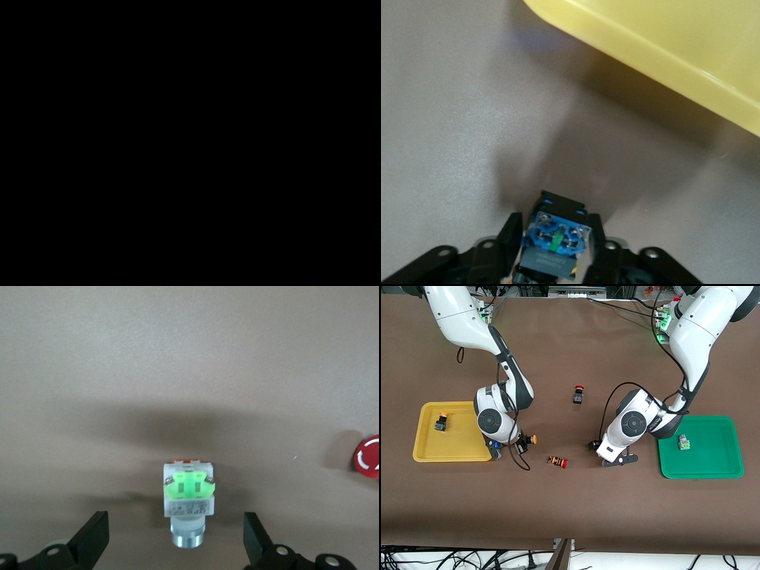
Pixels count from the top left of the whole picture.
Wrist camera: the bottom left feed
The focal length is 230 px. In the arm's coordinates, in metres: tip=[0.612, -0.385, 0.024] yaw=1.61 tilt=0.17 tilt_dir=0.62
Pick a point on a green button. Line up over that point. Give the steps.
Green button: at (188, 498)
Going straight down, the gripper lands at: (176, 514)
Offset right in the image: about 0.009 m
Offset up in the image: about 0.012 m
Image right, in the arm's axes = (cos(yaw), sin(yaw)) = (cos(1.61), sin(1.61)) = (-0.039, 0.999)
Image up, in the arm's axes = (-sin(yaw), cos(yaw)) = (-0.999, -0.039)
Move = offset right * image right + offset up * image up = 0.009 * (-0.039, 0.999) + 0.012 * (-0.999, -0.039) = (-0.012, 0.009) m
Goal = tip + move = (0.612, -0.385) + (-0.012, 0.009) = (0.600, -0.376) m
Distance to move = sqrt((-0.012)^2 + 0.009^2) = 0.015 m
Already lined up (within 0.02 m)? 0.015 < 0.02, so yes
